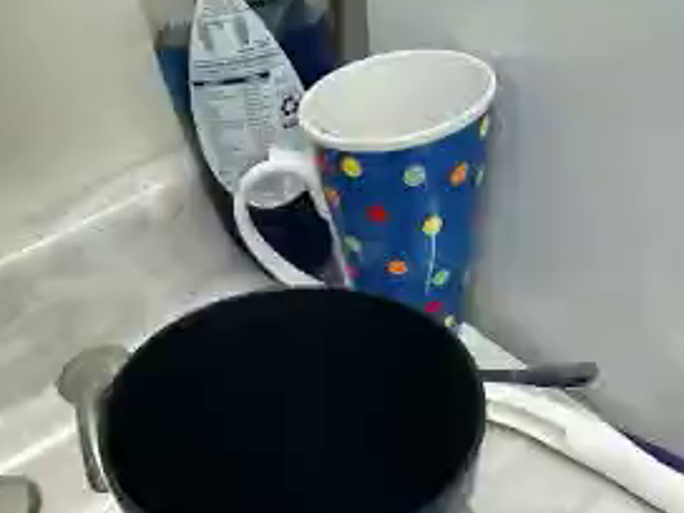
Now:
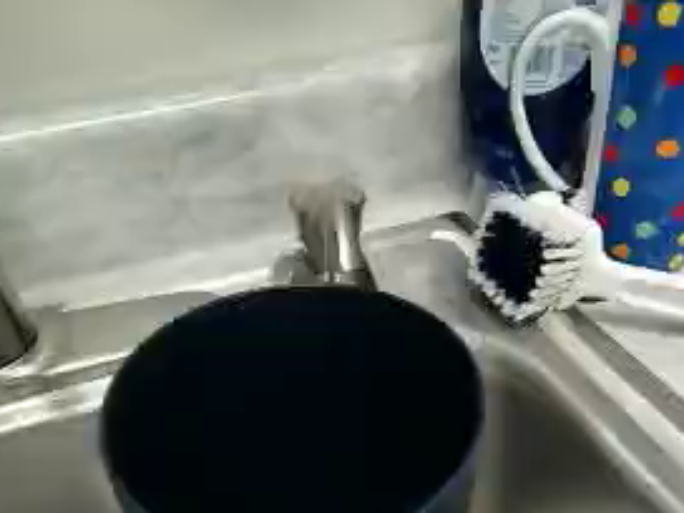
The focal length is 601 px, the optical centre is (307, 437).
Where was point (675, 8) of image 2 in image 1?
[354, 164]
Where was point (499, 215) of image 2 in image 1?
hidden
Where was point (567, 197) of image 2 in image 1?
hidden
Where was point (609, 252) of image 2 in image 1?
hidden
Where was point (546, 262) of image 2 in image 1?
hidden
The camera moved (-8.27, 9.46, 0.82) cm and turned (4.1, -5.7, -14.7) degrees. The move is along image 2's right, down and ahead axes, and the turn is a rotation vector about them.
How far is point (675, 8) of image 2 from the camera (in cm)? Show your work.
Same point in image 1: (354, 164)
Lens distortion: too large to triangulate
Depth ~ 25.0 cm
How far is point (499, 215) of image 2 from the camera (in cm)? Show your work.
Same point in image 1: hidden, so can't triangulate
Depth ~ 31.3 cm
